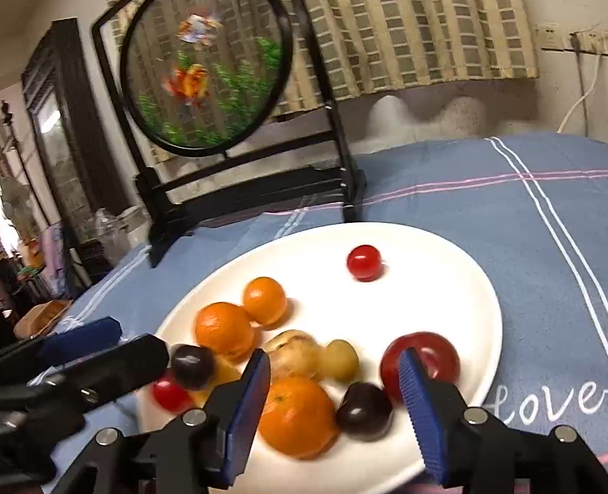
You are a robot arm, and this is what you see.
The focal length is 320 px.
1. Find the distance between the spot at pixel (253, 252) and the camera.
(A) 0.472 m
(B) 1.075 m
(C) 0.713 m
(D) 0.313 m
D
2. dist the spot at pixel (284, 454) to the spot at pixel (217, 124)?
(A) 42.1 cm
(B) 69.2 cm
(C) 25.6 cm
A
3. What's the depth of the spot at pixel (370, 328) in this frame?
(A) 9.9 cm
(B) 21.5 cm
B
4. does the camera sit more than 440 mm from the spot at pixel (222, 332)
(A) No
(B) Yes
A
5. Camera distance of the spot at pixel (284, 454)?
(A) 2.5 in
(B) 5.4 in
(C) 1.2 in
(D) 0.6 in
B
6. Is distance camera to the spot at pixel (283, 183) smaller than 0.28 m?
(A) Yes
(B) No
B
